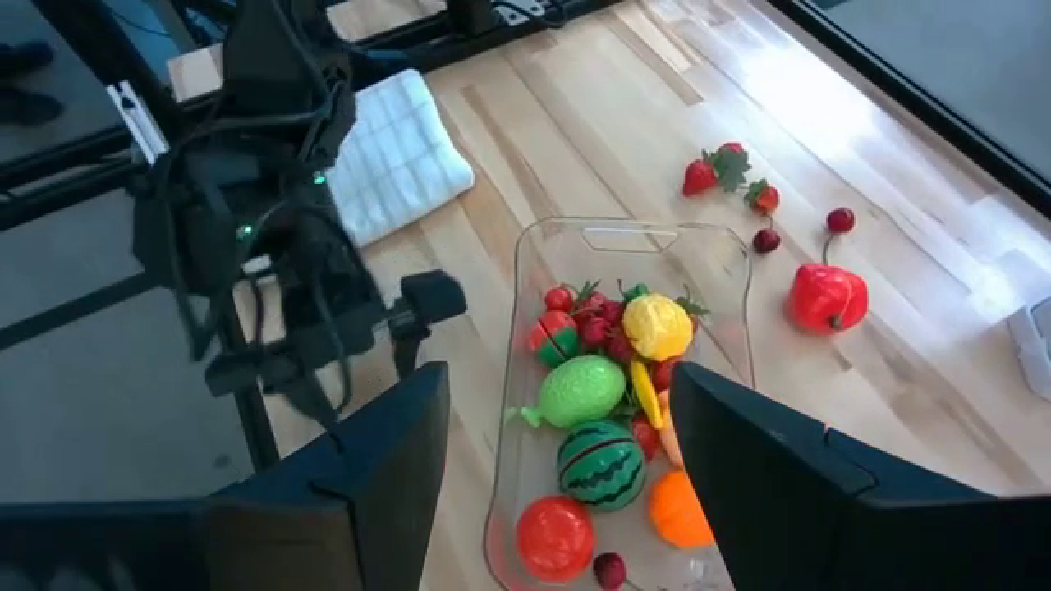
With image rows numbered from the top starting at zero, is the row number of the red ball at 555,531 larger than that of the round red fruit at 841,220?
yes

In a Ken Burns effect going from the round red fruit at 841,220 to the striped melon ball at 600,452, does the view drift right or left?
left

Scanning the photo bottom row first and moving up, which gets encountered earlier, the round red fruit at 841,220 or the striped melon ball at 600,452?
the striped melon ball

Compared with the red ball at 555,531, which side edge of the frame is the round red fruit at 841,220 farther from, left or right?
left

